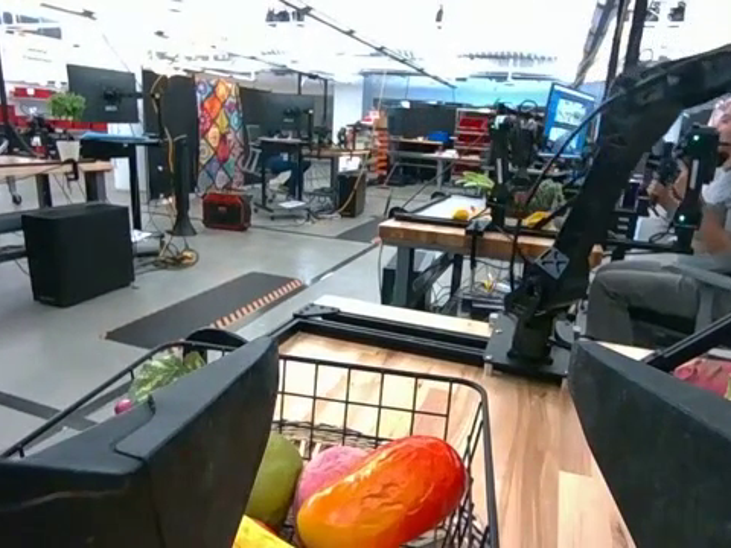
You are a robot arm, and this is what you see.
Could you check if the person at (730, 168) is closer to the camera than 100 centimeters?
No

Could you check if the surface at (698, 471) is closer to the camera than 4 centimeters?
No

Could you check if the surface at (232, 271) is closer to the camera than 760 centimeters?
Yes

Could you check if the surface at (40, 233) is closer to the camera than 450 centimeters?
Yes

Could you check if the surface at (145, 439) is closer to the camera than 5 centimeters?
No

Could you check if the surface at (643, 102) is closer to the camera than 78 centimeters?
Yes

